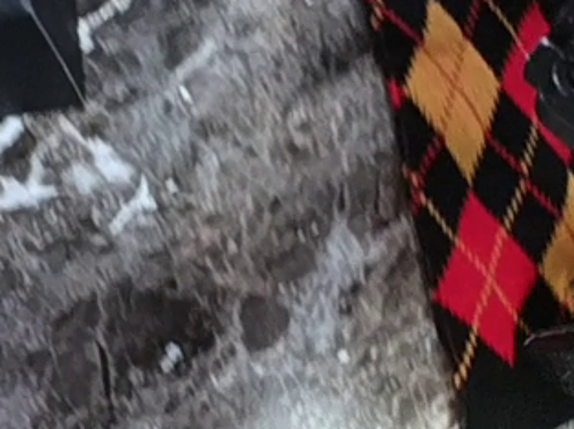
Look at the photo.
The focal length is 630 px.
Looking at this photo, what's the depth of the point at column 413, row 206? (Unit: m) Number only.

0.189

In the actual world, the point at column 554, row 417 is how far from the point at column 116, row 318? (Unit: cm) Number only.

14.3

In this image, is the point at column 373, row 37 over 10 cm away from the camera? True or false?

True

